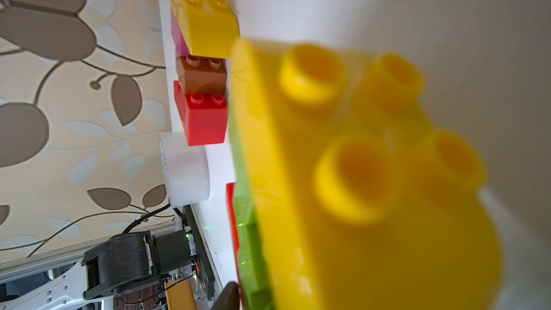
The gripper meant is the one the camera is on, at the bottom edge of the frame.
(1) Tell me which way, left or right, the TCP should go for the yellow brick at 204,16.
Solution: Left
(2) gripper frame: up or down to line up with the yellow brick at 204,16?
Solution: Up
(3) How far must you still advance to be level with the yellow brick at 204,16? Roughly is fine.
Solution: 0.09 metres
